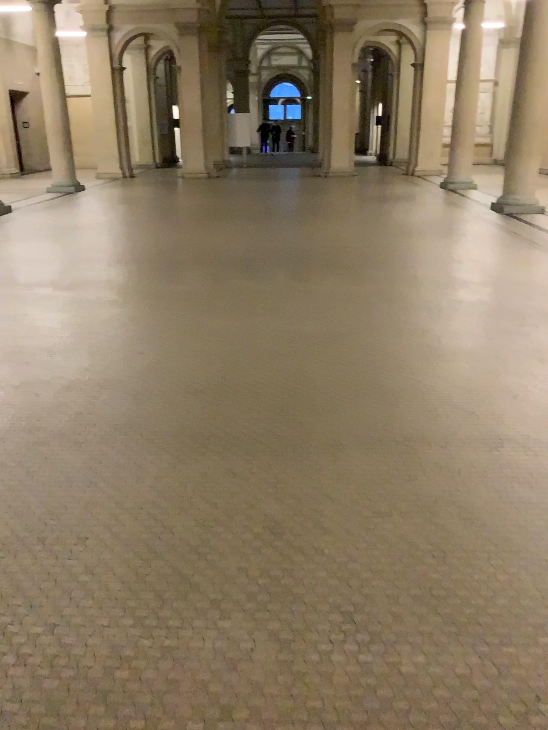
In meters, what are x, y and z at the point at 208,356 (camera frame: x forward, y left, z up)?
(4.15, 0.45, 0.06)

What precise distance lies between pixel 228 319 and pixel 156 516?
261 cm

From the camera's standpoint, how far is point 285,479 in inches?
107

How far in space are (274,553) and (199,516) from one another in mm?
380

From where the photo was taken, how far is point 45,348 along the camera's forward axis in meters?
4.32

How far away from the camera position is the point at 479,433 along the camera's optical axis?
312 centimetres

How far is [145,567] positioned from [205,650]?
443 mm

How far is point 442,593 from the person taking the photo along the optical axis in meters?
2.05

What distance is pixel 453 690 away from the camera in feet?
5.57

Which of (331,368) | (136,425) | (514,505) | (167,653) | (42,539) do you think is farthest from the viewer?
(331,368)

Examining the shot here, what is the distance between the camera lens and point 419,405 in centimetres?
343

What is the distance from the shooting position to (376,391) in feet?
11.9

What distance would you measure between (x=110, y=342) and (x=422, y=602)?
3080 mm

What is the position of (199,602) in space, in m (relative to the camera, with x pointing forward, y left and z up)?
(2.02, 0.25, -0.79)

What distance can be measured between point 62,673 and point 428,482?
5.35ft

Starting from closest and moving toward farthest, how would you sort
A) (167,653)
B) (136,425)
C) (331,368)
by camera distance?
(167,653)
(136,425)
(331,368)

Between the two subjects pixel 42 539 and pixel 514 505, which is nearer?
pixel 42 539

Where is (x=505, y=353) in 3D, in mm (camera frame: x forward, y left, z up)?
(4179, -1594, 77)

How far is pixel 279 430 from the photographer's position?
316 centimetres

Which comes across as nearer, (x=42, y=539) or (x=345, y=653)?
(x=345, y=653)

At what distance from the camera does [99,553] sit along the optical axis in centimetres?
224

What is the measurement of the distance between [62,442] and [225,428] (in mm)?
823
